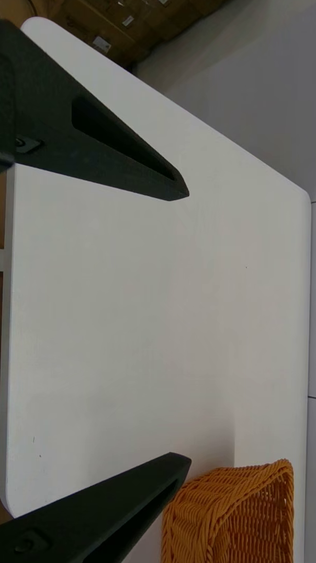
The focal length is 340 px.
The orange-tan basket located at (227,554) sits 469 mm from the camera.
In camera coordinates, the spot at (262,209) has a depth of 547 mm.
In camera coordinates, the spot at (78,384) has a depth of 311 mm.
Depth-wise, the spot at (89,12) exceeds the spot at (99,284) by 663 mm.
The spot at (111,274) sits 342 mm from the camera.
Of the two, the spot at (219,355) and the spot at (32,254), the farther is the spot at (219,355).
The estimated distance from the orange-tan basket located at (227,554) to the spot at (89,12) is 1299 mm.
